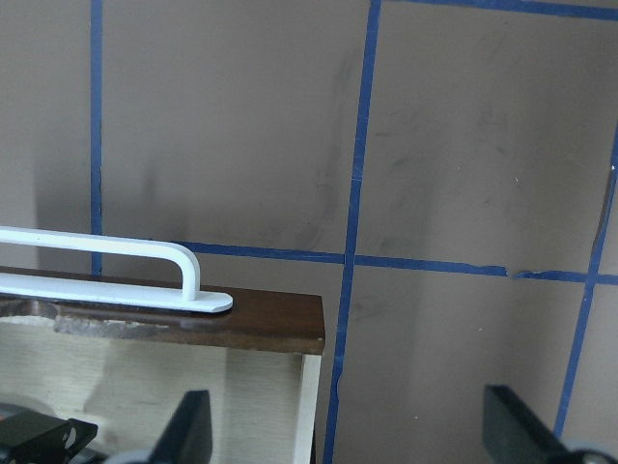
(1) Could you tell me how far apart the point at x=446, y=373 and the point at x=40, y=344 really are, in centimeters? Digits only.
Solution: 37
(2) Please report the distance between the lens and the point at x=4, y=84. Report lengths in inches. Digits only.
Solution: 16
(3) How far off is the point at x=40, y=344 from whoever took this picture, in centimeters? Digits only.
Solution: 32
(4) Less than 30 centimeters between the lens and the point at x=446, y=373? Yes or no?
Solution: no
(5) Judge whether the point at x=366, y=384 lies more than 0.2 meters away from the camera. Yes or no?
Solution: yes
